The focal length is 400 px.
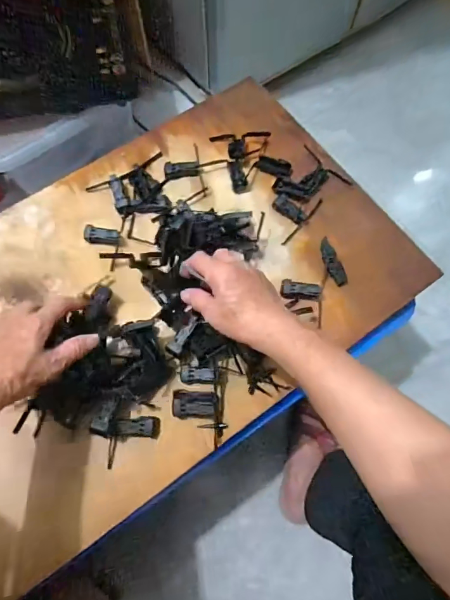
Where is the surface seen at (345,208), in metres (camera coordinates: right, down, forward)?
(0.155, -0.117, 0.510)

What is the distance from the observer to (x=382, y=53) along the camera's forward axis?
0.89 m

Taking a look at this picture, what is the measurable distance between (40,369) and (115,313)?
0.14 metres

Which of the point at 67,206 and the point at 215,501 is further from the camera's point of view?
the point at 215,501

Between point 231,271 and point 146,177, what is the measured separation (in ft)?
0.72

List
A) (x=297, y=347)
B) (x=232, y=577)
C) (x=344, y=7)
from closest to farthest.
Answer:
(x=297, y=347)
(x=232, y=577)
(x=344, y=7)

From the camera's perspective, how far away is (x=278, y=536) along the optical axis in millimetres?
681

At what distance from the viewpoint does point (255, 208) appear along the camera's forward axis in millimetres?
519

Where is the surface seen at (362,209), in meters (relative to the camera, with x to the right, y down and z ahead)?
(0.178, -0.117, 0.512)

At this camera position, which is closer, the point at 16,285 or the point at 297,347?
the point at 297,347

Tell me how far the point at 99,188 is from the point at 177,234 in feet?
0.48

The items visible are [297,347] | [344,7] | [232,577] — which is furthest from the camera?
[344,7]

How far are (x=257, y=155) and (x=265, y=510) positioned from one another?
0.59 metres

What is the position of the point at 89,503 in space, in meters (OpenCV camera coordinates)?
(-0.139, 0.209, 0.407)

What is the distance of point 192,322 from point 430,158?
78.7 centimetres

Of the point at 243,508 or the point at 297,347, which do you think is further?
the point at 243,508

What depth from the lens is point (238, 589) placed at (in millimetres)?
655

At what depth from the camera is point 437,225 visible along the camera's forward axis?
0.93 m

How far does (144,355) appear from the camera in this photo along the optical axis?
45.0 centimetres

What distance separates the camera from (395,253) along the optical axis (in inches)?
19.52

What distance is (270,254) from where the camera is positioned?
501 mm

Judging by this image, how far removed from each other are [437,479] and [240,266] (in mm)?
232

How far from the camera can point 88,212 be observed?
1.705 ft
